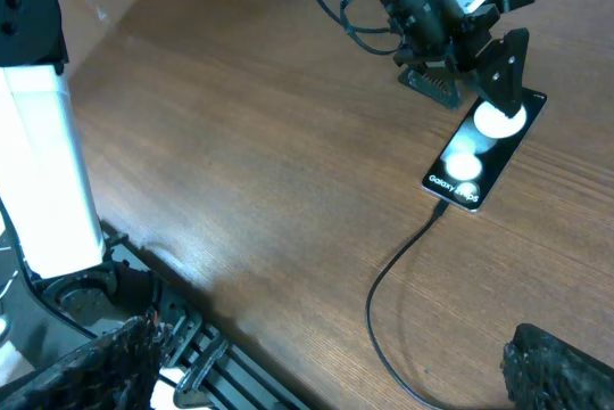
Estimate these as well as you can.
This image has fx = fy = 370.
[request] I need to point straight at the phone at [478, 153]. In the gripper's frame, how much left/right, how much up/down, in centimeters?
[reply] 15.9 centimeters right / 5.1 centimeters down
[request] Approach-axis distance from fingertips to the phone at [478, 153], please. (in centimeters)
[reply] 33.7 centimeters
